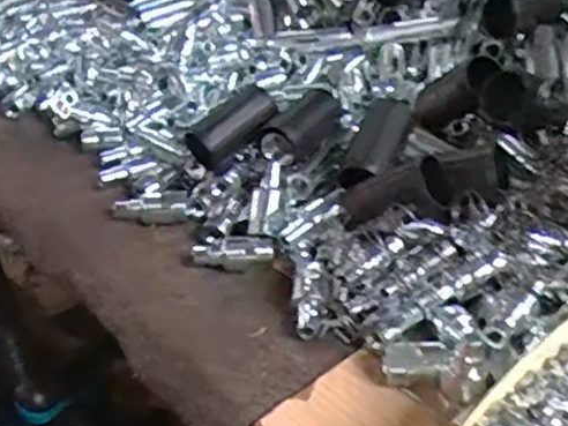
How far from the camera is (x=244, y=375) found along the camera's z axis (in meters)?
0.413

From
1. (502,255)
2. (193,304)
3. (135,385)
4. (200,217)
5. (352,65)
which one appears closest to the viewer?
(502,255)

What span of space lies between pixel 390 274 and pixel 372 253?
0.016 m

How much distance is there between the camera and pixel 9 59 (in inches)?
27.21

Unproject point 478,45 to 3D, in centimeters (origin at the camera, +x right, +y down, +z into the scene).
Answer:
(15.6, -13.5, 61.0)

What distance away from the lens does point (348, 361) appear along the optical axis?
0.418 m

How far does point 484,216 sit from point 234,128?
17.2 cm

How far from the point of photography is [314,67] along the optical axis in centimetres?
63.8

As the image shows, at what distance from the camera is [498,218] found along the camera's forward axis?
0.434 meters

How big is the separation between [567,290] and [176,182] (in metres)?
0.278

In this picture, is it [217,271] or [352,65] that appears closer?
[217,271]

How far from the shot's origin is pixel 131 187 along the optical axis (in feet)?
1.795

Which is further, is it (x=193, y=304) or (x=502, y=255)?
(x=193, y=304)

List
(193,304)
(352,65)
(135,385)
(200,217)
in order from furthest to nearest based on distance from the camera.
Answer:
(135,385) > (352,65) > (200,217) > (193,304)

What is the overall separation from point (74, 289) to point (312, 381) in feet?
0.568

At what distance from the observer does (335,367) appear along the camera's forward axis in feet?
1.369

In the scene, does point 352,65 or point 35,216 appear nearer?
point 35,216

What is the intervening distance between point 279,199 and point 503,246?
0.475 ft

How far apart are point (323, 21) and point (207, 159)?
24.8cm

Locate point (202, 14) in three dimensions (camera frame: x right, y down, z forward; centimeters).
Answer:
(-7.6, -18.4, 69.0)

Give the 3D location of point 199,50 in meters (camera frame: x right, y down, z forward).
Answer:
(-0.075, -0.144, 0.656)

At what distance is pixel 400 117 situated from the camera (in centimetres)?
48.0

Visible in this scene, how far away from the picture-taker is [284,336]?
437mm
